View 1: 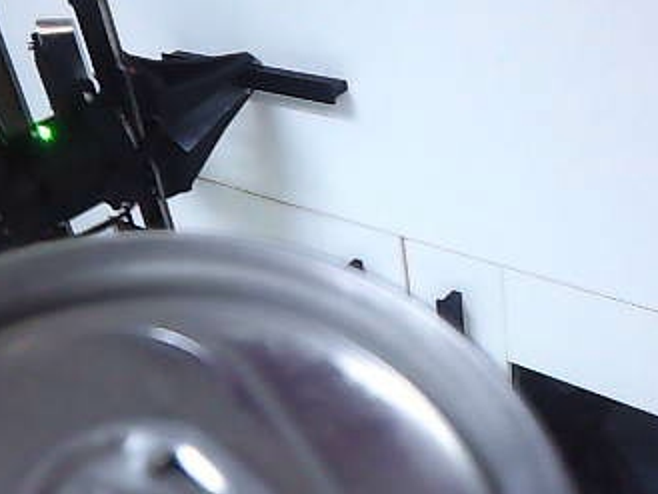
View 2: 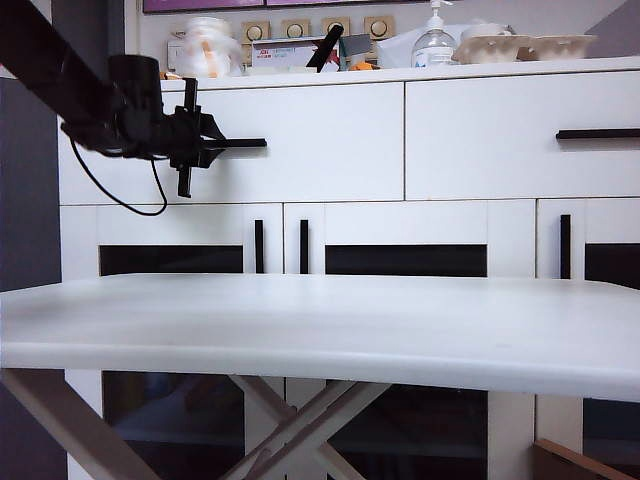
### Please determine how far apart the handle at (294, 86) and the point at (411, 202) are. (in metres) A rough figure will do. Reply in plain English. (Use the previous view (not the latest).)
Measured point to point, the handle at (294, 86) and the point at (411, 202) are 0.10 m apart.

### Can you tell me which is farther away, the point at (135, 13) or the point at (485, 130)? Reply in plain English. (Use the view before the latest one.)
Ranking the point at (135, 13) and the point at (485, 130) by depth, the farther comes out as the point at (135, 13).

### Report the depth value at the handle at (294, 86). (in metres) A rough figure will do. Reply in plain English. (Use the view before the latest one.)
Measured from the camera, the handle at (294, 86) is 0.53 m away.

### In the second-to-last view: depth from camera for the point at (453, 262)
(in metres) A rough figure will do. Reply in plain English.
Judging by eye, the point at (453, 262) is 0.54 m from the camera.

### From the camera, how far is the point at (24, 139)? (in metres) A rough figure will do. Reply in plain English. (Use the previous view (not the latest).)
The scene depth at the point at (24, 139) is 0.49 m.

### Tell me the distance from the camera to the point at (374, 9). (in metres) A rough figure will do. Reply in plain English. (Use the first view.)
From the lens, the point at (374, 9) is about 0.48 m away.

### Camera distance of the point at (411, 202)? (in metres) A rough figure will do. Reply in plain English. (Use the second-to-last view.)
The point at (411, 202) appears at a camera distance of 0.53 m.

